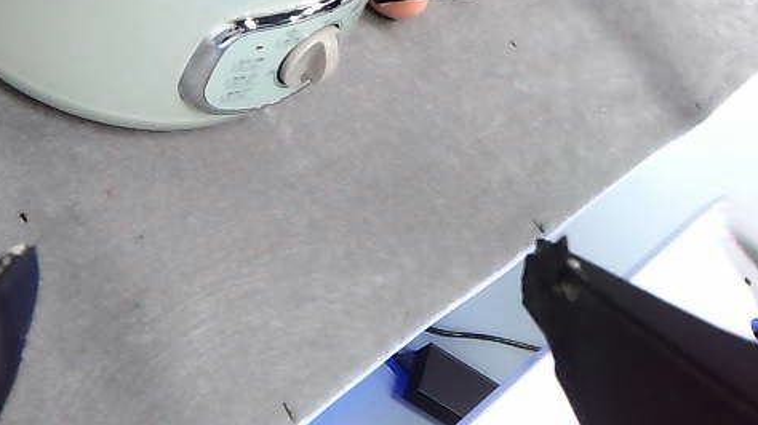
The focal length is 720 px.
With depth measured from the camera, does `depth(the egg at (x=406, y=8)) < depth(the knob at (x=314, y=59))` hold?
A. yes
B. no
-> B
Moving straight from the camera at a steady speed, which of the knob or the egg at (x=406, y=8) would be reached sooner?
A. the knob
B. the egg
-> A
